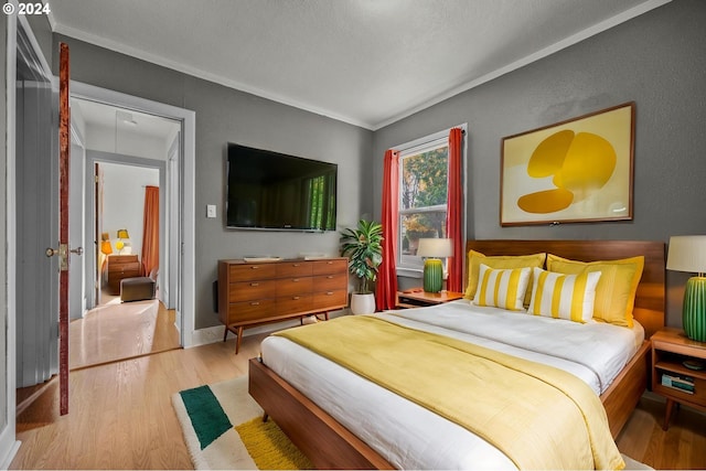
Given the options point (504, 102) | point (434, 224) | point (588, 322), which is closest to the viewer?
point (588, 322)

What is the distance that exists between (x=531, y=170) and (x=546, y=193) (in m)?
0.26

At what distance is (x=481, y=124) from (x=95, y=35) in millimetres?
3514

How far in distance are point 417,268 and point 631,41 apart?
280cm

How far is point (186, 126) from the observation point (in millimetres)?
3068

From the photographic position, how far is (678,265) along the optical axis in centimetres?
179

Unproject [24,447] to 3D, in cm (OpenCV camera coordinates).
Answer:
(-169, 109, 162)

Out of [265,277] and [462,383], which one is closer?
[462,383]

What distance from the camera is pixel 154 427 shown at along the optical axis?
5.89 ft

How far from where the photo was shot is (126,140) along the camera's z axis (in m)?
4.70

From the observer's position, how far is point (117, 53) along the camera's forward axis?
271cm

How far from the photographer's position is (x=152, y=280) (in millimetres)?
5273

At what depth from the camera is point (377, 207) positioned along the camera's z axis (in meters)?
4.55

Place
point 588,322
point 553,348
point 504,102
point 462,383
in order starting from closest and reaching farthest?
point 462,383, point 553,348, point 588,322, point 504,102

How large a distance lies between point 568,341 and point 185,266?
3121 mm

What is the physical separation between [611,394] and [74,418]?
9.54 feet

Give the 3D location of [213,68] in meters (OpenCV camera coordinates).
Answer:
(-1.37, -1.63, 3.08)

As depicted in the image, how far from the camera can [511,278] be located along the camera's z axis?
2.40 m

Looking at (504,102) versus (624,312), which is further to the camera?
(504,102)

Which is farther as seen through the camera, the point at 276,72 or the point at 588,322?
the point at 276,72

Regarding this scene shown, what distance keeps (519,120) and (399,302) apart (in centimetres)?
212

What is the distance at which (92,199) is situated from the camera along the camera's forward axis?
14.5 ft

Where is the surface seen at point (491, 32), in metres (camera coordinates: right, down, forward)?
(1.10, -1.61, 2.49)
